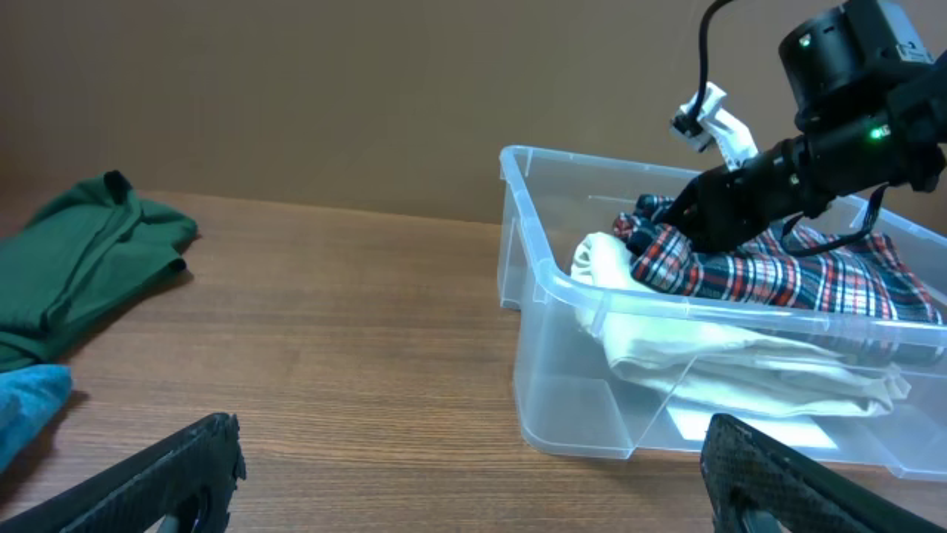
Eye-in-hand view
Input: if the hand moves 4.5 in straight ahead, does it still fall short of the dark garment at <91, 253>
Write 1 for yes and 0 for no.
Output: 1
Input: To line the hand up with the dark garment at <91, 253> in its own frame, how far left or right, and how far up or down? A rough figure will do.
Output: left: 12 in, down: 3 in
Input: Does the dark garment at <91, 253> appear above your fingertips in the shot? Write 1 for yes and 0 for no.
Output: 1
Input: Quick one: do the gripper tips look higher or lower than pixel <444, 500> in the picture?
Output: higher
